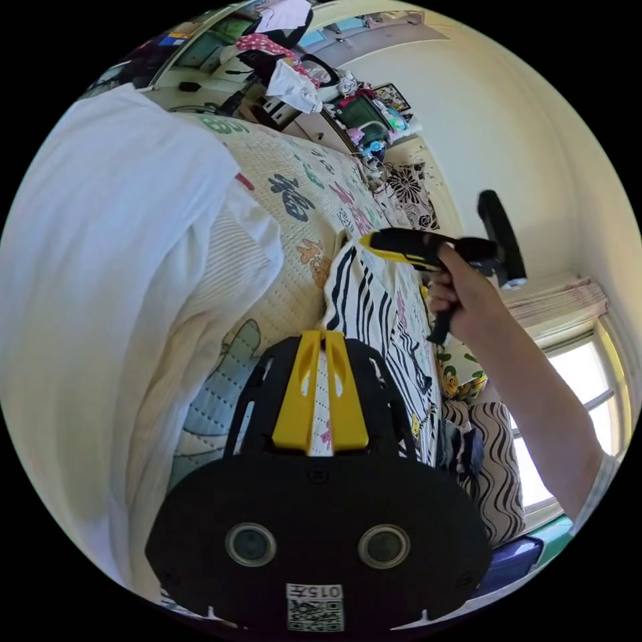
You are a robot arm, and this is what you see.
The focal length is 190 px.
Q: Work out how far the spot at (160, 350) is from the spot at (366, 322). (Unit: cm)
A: 30.3 centimeters
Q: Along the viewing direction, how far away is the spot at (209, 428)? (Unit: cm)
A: 10.4 centimeters
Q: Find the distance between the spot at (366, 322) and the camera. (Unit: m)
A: 0.332 meters
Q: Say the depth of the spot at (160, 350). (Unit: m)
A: 0.080 meters
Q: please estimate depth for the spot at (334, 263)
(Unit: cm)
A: 27.4 centimeters
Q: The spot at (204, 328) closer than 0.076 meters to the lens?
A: no
